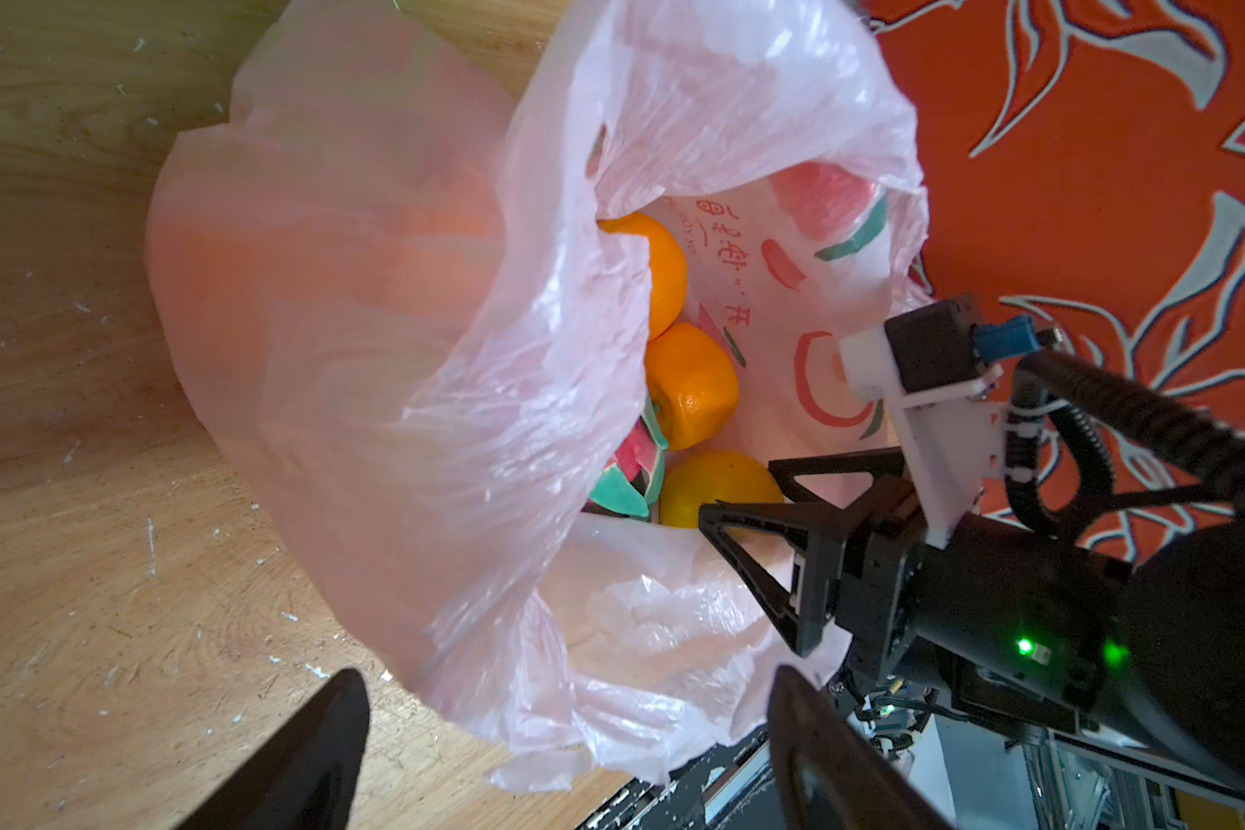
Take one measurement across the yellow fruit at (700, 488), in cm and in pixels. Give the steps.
True size ≈ 6.7 cm
Edge pixels: (659, 501), (767, 469)
Apparent size = √((767 - 659)² + (501 - 469)²) = 113 px
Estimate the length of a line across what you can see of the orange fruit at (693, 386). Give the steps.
True size ≈ 6.6 cm
Edge pixels: (675, 323), (708, 437)
Apparent size = √((708 - 675)² + (437 - 323)²) = 119 px
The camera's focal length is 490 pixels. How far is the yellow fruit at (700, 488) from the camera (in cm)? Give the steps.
Distance from the camera = focal length · true size / apparent size = 490 · 6.7 / 113 = 29.1 cm
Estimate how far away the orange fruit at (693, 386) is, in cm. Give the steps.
Distance from the camera = focal length · true size / apparent size = 490 · 6.6 / 119 = 27.2 cm
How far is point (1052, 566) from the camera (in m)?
0.182
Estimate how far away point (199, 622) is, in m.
0.200
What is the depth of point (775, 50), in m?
0.129
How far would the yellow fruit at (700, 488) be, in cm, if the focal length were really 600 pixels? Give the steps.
Distance from the camera = focal length · true size / apparent size = 600 · 6.7 / 113 = 35.6 cm
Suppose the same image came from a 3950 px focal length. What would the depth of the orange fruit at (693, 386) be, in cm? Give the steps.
Distance from the camera = focal length · true size / apparent size = 3950 · 6.6 / 119 = 219.1 cm
